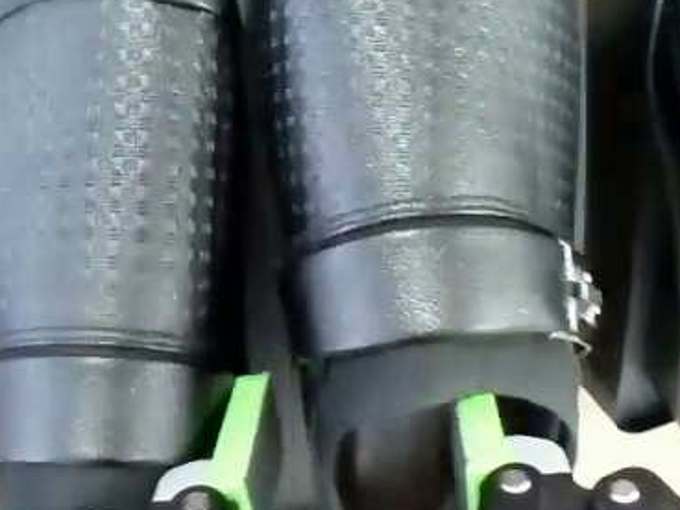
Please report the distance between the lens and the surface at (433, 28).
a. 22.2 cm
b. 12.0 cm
b. 12.0 cm

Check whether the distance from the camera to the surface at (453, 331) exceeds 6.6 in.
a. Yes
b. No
b. No

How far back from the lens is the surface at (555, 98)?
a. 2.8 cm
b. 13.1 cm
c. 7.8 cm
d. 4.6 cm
b. 13.1 cm

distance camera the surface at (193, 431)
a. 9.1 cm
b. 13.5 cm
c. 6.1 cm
b. 13.5 cm

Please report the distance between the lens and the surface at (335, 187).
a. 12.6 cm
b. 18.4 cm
a. 12.6 cm

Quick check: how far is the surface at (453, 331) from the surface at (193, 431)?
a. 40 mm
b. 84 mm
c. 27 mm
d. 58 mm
d. 58 mm

